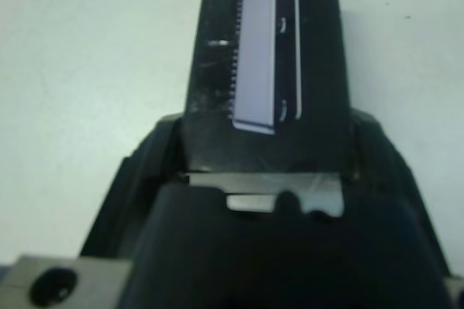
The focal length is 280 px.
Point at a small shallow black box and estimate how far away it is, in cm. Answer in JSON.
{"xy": [267, 108], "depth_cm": 9.4}
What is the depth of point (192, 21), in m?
0.17
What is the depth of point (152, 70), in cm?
16.5
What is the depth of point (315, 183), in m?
0.09
